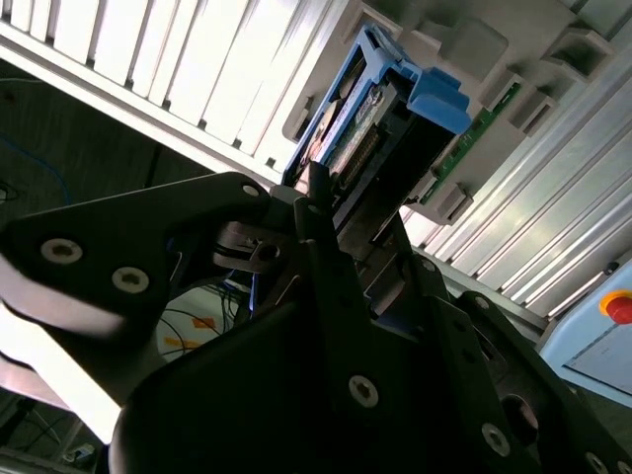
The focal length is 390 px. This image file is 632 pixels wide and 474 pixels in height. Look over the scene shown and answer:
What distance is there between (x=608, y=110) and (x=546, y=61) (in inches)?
3.55

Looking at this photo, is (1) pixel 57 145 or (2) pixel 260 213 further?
(1) pixel 57 145

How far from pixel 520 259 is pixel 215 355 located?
46.1 centimetres

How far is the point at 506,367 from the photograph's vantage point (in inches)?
4.11

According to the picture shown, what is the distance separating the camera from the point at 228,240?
107mm

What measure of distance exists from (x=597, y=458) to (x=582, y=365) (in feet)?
1.614

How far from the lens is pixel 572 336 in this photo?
451 millimetres

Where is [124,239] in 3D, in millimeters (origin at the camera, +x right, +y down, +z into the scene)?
(-38, 1, 77)

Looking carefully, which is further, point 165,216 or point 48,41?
point 48,41

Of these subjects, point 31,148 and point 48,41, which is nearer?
point 48,41

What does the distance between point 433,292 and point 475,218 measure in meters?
0.348

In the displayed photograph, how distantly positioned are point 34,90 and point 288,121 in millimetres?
1237

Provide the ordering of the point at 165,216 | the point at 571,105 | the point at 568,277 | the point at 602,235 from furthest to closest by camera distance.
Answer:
the point at 568,277, the point at 602,235, the point at 571,105, the point at 165,216

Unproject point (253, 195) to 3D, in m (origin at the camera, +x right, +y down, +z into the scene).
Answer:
(-0.017, -0.011, 0.111)

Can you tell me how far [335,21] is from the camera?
0.340 m

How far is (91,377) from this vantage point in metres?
0.064

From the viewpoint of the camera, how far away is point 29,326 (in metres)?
0.068

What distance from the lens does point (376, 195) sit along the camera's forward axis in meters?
0.136

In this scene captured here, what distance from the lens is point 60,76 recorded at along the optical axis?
0.385 metres

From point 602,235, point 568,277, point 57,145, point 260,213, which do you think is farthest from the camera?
point 57,145

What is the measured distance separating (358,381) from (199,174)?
1.320 m

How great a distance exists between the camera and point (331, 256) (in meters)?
0.100

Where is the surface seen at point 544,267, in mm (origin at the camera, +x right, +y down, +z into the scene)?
(269, 38, 454)
